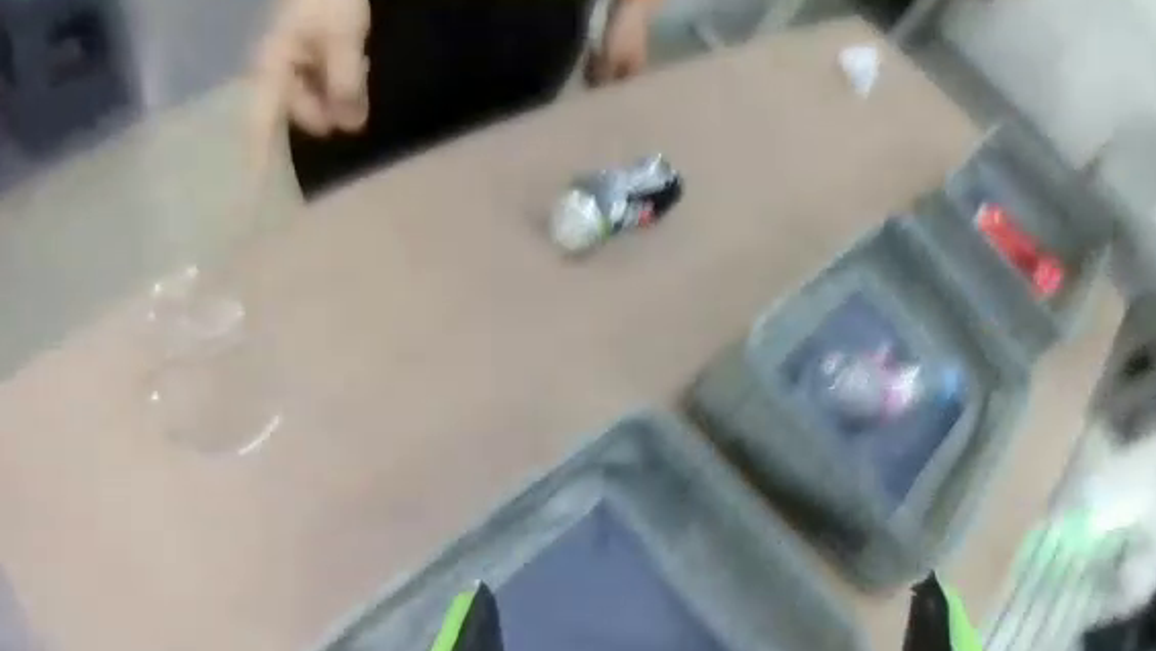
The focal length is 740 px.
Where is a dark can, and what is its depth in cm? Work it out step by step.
Location: (612, 203)
Endpoints: (600, 173), (626, 229)
Size in the image = sqrt((626 - 600)**2 + (229 - 173)**2) = 62 px
Real size ~ 5.1 cm
Depth = focal length * real size / size in the image = 740 * 5.1 / 62 = 60.9 cm
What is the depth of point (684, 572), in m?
0.486
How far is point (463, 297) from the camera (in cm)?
51.9
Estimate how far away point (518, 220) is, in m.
0.569
